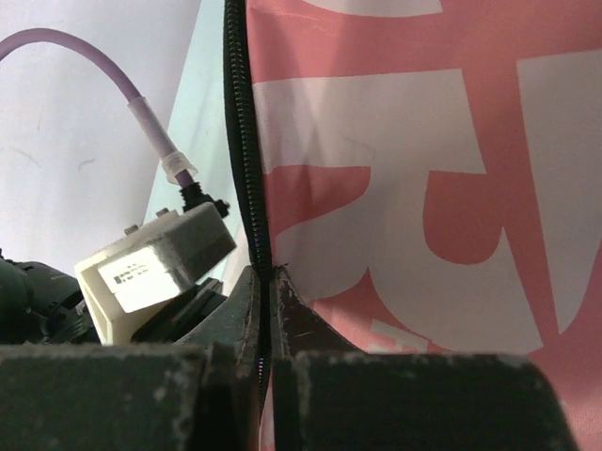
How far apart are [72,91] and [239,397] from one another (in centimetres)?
77.0

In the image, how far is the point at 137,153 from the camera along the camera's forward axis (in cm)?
76.3

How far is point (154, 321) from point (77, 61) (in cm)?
65.0

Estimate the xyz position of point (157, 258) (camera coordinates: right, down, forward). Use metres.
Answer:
(-0.054, 0.013, 0.148)

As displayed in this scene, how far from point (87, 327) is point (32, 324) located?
0.03m

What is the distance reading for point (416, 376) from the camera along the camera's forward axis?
3.4 centimetres

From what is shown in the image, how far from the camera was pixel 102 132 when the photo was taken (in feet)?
2.34

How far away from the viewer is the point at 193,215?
6.23 inches

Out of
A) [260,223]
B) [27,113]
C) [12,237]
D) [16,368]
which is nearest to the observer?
[16,368]

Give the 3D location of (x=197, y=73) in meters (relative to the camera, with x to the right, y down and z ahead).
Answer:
(-0.175, -0.255, 0.665)

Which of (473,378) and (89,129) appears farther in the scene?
(89,129)

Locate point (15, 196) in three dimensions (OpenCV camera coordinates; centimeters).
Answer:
(-50.1, -5.1, 66.6)

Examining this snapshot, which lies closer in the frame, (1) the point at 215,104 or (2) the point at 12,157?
(1) the point at 215,104

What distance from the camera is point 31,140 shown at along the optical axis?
2.139 feet

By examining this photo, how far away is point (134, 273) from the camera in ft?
0.50

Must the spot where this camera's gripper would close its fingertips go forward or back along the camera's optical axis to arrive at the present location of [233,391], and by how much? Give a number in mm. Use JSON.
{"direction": "back", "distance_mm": 103}

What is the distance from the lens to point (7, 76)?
602mm

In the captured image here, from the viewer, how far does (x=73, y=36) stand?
626 mm

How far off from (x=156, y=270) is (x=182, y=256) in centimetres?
1.1

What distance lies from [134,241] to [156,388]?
0.13m

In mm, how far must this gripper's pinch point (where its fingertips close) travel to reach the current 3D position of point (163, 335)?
69

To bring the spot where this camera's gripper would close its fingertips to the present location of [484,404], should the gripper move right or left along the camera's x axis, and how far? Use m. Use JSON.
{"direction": "right", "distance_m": 0.028}

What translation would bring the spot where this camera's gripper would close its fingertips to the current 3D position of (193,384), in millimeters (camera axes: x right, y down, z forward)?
(4, -4, -114)

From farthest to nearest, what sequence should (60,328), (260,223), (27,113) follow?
(27,113) > (60,328) > (260,223)

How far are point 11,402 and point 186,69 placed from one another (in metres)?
0.76

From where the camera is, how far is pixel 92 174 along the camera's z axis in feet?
2.39

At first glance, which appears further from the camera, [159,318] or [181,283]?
[159,318]
